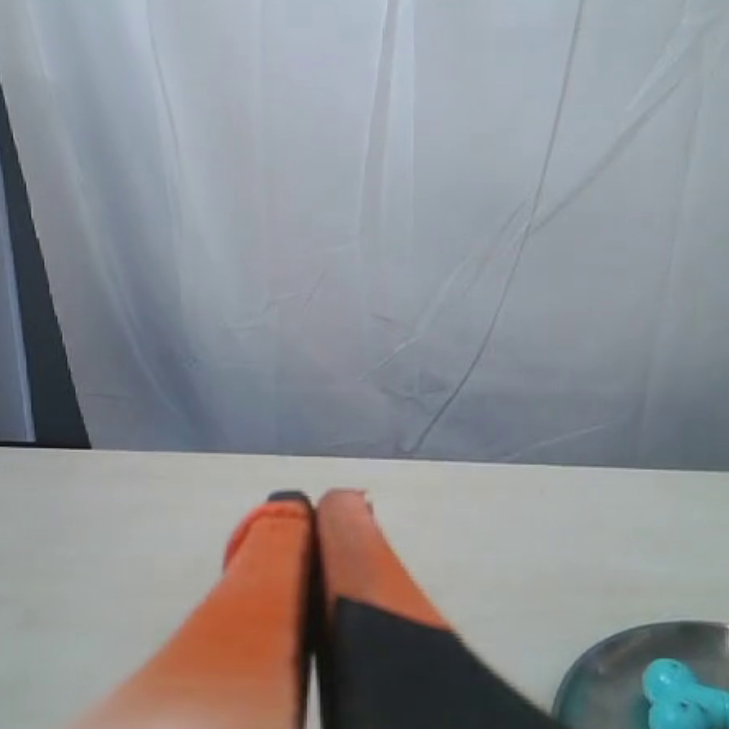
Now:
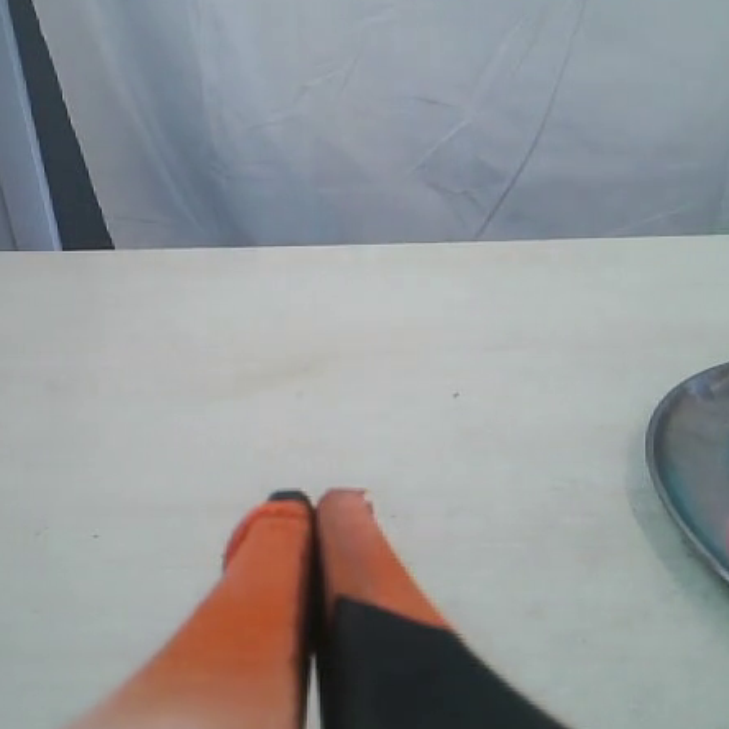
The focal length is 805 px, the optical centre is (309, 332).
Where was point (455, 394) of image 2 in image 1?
hidden
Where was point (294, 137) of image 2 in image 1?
[261, 340]
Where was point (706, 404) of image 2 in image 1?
[607, 673]
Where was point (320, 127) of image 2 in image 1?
[285, 333]
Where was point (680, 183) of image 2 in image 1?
[604, 403]
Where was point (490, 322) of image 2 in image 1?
[426, 558]
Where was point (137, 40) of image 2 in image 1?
[123, 248]
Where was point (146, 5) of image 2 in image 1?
[135, 221]
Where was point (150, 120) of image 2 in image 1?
[129, 315]
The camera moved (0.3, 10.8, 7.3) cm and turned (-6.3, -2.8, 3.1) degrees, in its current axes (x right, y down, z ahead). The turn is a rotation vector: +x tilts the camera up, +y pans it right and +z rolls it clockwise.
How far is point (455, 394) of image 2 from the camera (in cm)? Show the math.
Same point in image 1: hidden, so can't triangulate
Depth by eye ≈ 49.4 cm
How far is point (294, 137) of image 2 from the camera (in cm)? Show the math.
Same point in image 1: (261, 340)
Lens distortion: small
Corrected for the turn = (261, 340) rotated by (6.3, 2.8, -3.1) degrees = (298, 253)
Disparity in y = 253 - 137 = 116 px
Pixels from centre = 253 - 332 = -79 px
Depth = (focal length * move down - pixels from centre * move ahead) / disparity = (805 * 10.8 - (-79) * 7.3) / 116 = (8694 - (-576.7)) / 116 = 9270.7 / 116 = 79.9 cm
